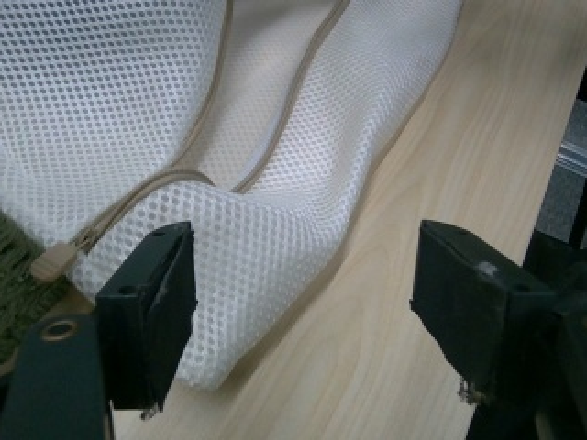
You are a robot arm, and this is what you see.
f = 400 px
Input: Where along the depth axis is the beige zipper located at (57, 261), counting from the camera? In cm, please. A rough figure will do. Don't use digits.
Output: Fourteen centimetres.
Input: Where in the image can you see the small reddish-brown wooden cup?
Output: Small reddish-brown wooden cup not found.
